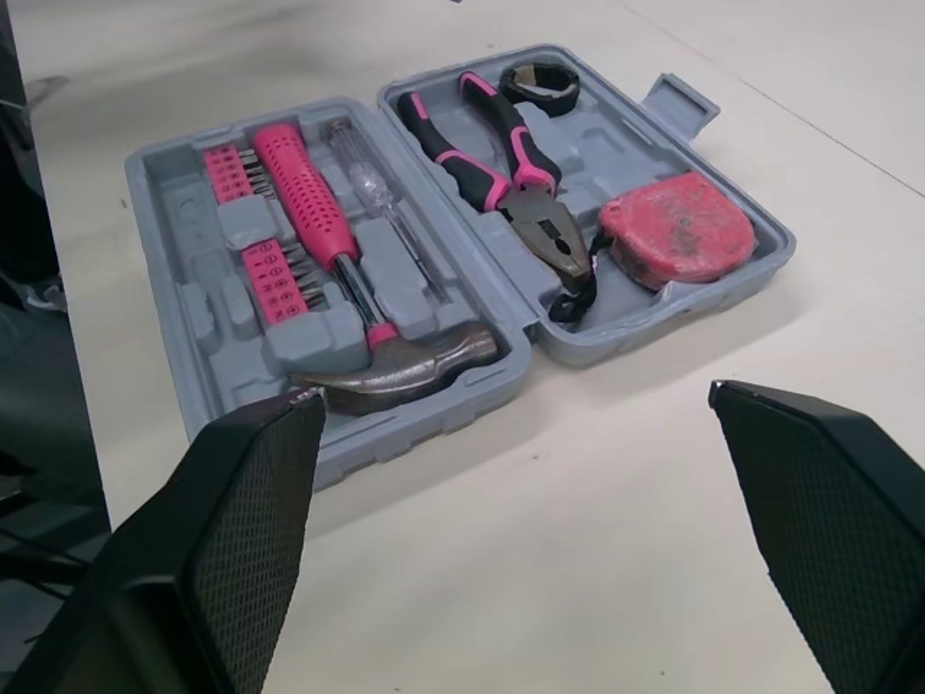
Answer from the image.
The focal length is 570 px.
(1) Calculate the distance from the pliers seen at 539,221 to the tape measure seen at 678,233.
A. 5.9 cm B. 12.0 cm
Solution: A
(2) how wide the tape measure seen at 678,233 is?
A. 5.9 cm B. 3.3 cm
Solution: A
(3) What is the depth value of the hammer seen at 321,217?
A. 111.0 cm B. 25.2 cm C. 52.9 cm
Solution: B
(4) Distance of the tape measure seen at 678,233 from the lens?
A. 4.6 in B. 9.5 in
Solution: B
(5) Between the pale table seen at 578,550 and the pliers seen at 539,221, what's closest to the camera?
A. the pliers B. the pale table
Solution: B
